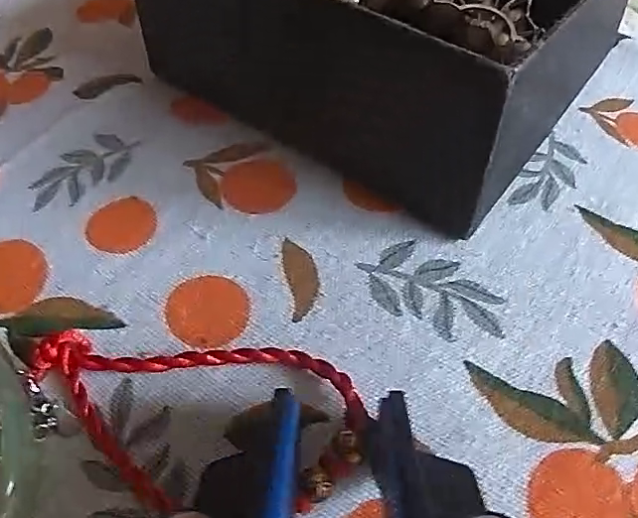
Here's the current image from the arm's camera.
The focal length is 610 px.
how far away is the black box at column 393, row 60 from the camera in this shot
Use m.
about 0.132 metres
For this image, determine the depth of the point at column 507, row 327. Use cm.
about 14.4 centimetres
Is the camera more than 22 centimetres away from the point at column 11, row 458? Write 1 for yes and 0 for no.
0
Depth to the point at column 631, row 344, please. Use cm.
about 14.0 centimetres
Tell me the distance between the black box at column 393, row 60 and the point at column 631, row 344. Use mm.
about 92 millimetres
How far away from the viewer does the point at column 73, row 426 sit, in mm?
about 129 millimetres
